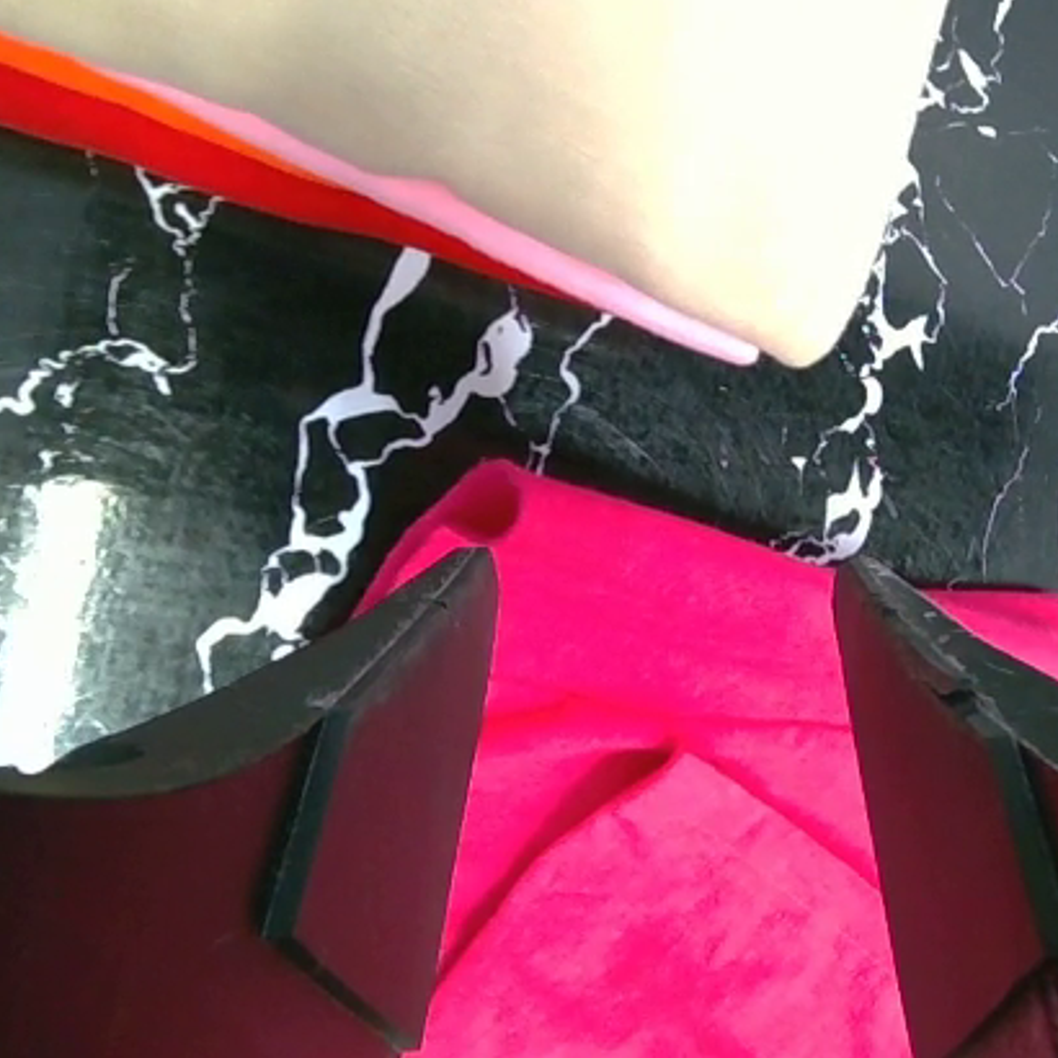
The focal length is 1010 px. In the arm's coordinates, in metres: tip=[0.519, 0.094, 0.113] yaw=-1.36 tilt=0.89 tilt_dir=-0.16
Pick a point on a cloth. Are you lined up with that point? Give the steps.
Cloth: pixel (664, 896)
Where the gripper would land if lowered vertically: (574, 543)
Offset right in the image ≈ 0.041 m
Offset up in the image ≈ -0.100 m
Image right, in the arm's axes = (cos(yaw), sin(yaw)) = (cos(-1.36), sin(-1.36)) = (0.209, -0.978)
Image up, in the arm's axes = (-sin(yaw), cos(yaw)) = (0.978, 0.209)
Move = offset right * image right + offset up * image up = 0.041 * (0.209, -0.978) + (-0.100) * (0.978, 0.209) = (-0.089, -0.061) m
Target = tip + move = (0.519, 0.094) + (-0.089, -0.061) = (0.430, 0.033) m
Distance to move = sqrt((-0.089)^2 + (-0.061)^2) = 0.108 m
Lined up (within 0.02 m)? 0.108 >= 0.02, so no
